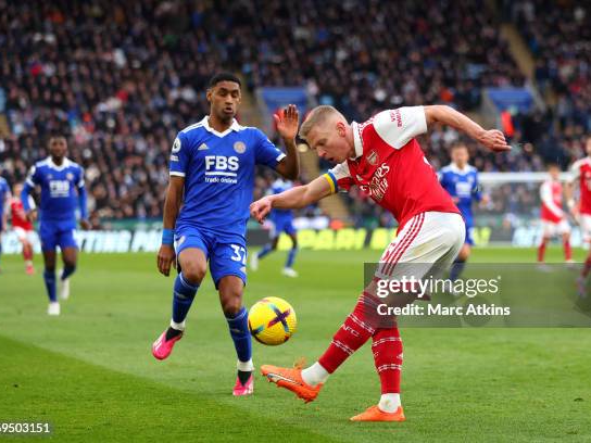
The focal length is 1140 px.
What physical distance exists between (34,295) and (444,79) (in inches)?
1217

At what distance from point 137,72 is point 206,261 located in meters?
34.7

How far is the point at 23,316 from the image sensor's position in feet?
52.2

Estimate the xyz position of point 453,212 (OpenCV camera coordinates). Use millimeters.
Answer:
(1067, -62, 7695)

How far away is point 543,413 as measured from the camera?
26.2 ft

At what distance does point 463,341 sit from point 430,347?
0.75 m

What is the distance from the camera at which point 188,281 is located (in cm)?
905

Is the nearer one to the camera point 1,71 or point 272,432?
point 272,432

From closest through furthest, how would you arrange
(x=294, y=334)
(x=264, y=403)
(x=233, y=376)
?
(x=264, y=403)
(x=233, y=376)
(x=294, y=334)

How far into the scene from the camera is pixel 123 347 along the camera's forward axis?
12.3 m

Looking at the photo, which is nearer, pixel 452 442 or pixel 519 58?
pixel 452 442

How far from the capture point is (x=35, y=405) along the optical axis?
27.5 ft

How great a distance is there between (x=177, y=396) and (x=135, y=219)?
2825cm

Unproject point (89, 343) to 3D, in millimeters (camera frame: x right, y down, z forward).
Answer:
(-2280, 1354, 12658)

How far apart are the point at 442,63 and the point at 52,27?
16174 millimetres

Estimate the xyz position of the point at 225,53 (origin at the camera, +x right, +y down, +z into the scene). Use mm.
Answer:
(-2819, -6752, 45929)

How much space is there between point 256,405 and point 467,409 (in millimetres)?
1553

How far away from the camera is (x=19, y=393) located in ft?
29.4

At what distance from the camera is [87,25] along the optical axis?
44062mm

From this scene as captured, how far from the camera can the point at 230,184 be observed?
30.2ft

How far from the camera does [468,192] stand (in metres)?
19.7

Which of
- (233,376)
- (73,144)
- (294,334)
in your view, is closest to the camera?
(233,376)

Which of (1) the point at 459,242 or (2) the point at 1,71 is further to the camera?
(2) the point at 1,71
